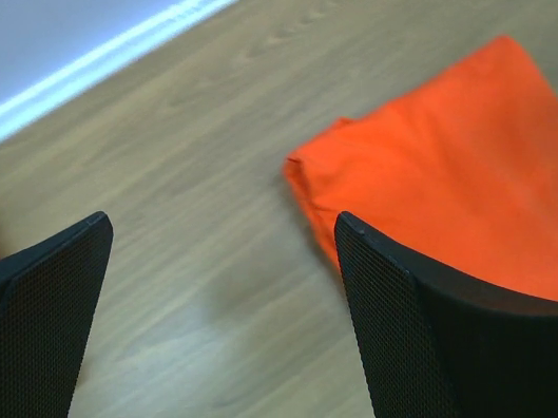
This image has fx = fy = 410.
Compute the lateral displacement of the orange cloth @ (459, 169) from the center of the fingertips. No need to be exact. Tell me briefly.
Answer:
The TCP must translate sideways to align with the orange cloth @ (459, 169), by 19cm right.
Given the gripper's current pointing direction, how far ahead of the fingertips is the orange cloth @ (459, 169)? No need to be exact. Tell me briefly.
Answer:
Looking down the gripper's axis, the fingertips are behind the orange cloth @ (459, 169) by 13cm.
